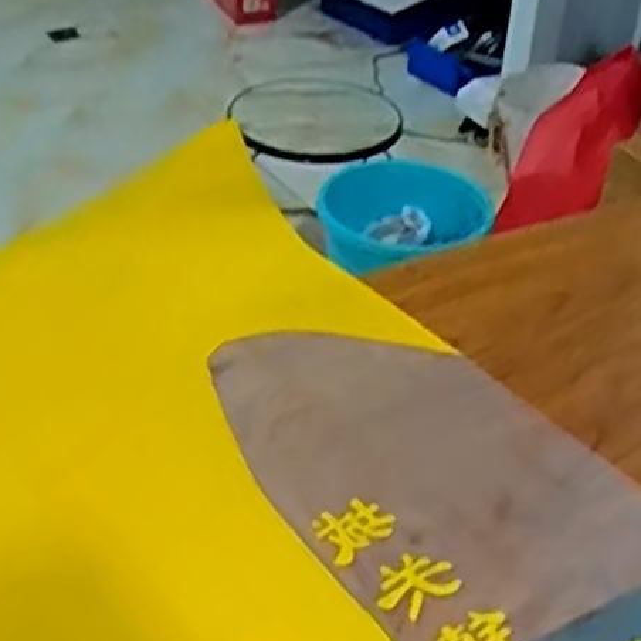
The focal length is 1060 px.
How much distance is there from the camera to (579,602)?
0.445 meters

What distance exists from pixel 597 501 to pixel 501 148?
1.543 meters

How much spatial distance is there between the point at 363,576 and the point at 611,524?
0.119 m

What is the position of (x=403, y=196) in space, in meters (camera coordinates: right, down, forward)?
(0.132, -0.198, 1.686)

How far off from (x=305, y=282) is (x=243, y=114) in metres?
1.229

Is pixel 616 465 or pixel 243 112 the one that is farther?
pixel 243 112

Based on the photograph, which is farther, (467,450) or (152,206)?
(152,206)

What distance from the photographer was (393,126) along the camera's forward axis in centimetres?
174.3

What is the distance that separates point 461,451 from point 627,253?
0.219m

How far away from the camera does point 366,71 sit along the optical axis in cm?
273.5

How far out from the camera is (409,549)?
1.517 ft

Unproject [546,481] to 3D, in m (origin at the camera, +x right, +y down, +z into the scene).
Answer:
(0.107, 0.076, 0.504)

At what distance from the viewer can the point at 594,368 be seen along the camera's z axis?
1.874 ft

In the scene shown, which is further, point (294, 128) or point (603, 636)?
point (294, 128)

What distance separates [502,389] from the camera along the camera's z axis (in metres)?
0.555

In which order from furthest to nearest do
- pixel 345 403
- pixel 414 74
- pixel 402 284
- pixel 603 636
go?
pixel 414 74 → pixel 402 284 → pixel 345 403 → pixel 603 636

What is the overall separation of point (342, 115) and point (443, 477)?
1.262m

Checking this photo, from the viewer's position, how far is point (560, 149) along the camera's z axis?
66.50 inches

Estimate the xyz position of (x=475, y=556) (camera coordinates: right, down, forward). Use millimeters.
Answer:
(67, 102, 463)

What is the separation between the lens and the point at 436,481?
0.501 metres

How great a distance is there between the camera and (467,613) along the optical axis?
1.431 ft

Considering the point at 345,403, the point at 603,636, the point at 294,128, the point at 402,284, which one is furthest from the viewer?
the point at 294,128

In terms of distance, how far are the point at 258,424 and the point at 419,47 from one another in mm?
2249
